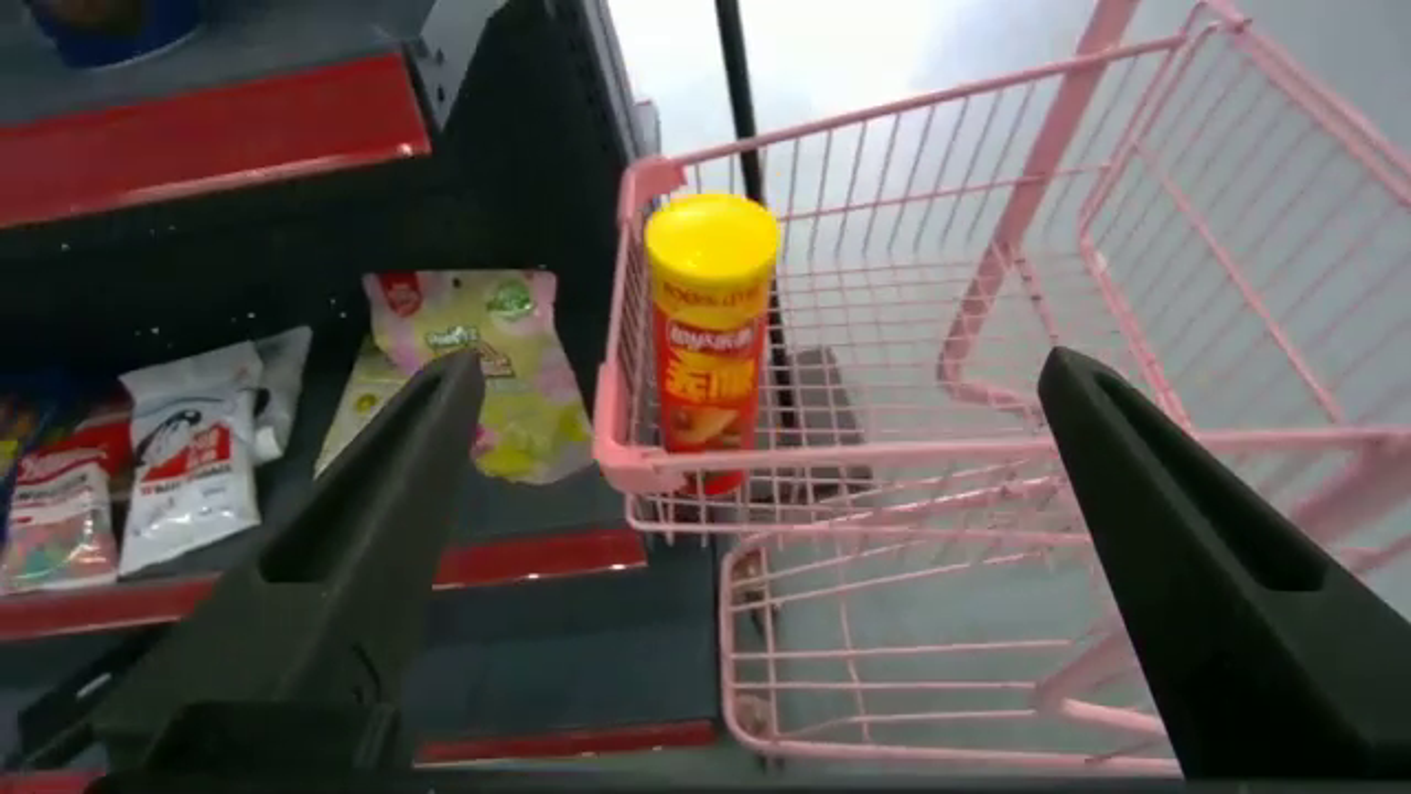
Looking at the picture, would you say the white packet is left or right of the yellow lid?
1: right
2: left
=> 2
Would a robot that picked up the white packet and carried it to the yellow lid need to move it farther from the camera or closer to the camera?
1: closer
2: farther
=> 1
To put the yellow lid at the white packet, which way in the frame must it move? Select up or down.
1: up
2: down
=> 2
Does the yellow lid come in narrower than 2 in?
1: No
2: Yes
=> 1
